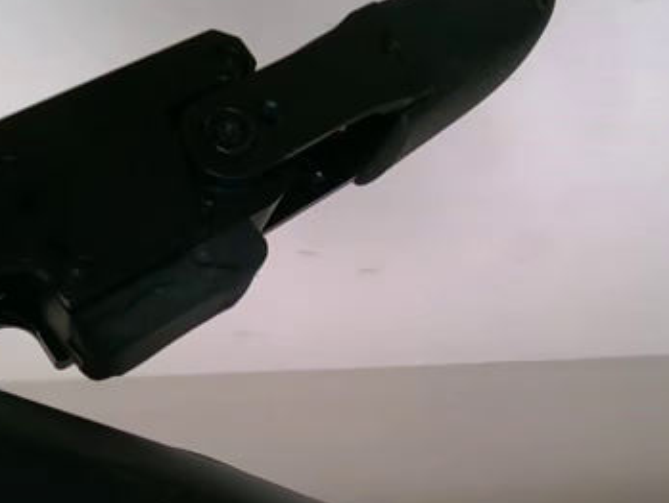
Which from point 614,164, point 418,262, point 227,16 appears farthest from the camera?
point 418,262

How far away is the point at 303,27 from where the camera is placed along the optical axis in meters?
0.339

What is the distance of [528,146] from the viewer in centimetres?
43.3

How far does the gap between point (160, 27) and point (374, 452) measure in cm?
48.2

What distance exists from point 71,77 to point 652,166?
1.077ft

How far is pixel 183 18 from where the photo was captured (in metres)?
0.329

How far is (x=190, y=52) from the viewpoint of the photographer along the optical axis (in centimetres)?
9.4

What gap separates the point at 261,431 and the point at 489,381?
0.736 feet

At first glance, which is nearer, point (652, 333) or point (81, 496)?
point (81, 496)

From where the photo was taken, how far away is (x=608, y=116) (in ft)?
1.359

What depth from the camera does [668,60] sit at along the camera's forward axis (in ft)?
1.244

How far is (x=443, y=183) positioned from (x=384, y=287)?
13.5 centimetres

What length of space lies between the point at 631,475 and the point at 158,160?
738mm

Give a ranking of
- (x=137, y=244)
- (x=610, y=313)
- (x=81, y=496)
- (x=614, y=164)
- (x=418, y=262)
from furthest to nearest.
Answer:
(x=610, y=313) > (x=418, y=262) > (x=614, y=164) > (x=137, y=244) > (x=81, y=496)

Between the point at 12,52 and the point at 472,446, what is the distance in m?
0.540

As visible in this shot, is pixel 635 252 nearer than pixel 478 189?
No

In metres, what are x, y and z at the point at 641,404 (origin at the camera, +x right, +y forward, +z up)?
(0.299, 0.731, -0.149)

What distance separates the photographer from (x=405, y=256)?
531 mm

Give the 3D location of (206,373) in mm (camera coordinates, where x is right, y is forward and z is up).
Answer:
(-121, 702, -115)

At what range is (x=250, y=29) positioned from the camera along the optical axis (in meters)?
0.338

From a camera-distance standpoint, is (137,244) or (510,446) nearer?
(137,244)

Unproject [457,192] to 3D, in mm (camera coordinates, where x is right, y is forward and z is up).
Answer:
(74, 467, 35)

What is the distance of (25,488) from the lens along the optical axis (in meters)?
0.058
